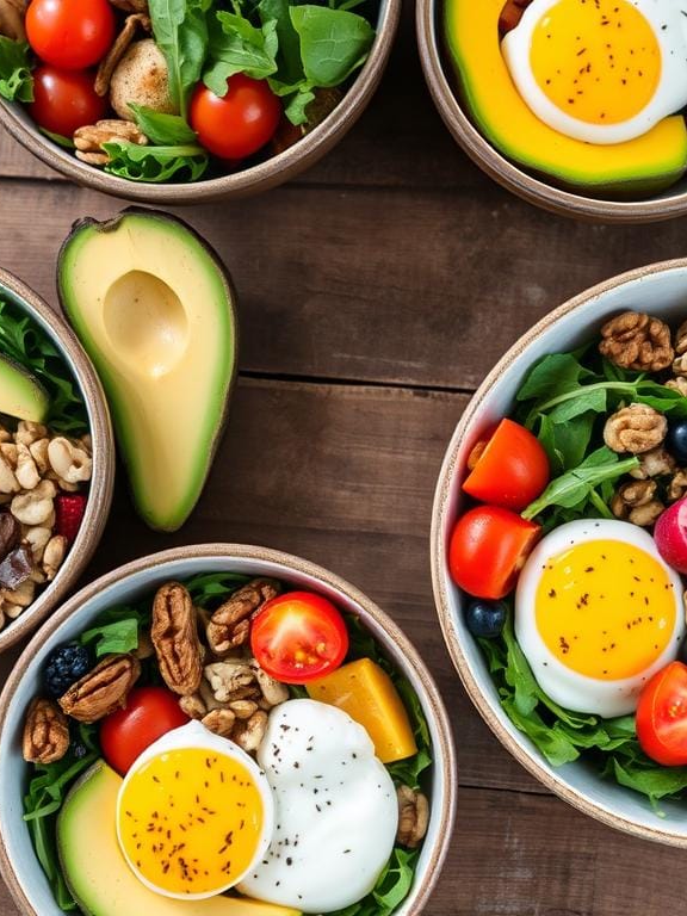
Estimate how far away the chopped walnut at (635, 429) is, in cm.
64.9
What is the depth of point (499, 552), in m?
0.65
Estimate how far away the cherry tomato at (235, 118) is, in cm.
66.2
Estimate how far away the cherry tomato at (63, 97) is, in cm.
67.4
